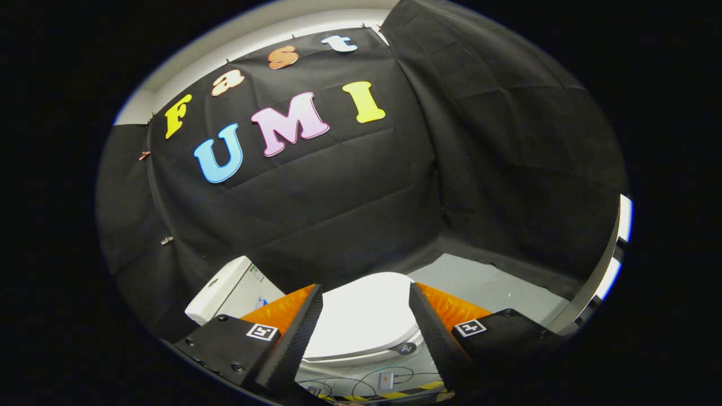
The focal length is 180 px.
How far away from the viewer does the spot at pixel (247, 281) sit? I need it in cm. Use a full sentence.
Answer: In this image, the depth of the spot at pixel (247, 281) is roughly 43.1cm.
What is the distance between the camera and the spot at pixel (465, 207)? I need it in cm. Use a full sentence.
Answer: Relative to the camera, the spot at pixel (465, 207) sits at a depth of 94.2cm.
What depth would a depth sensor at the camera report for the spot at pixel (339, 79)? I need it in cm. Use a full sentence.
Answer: The spot at pixel (339, 79) is at a depth of 79.3cm.
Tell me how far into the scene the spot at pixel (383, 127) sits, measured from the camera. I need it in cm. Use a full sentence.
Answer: From the look of it, the spot at pixel (383, 127) is 88.7cm from the camera.
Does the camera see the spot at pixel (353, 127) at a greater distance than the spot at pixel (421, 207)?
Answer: no
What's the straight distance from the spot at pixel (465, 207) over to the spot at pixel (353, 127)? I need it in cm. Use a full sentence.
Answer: The spot at pixel (465, 207) and the spot at pixel (353, 127) sit about 78.3cm from each other.
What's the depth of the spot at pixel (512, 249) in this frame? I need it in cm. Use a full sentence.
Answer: In camera coordinates, the spot at pixel (512, 249) has a depth of 71.1cm.
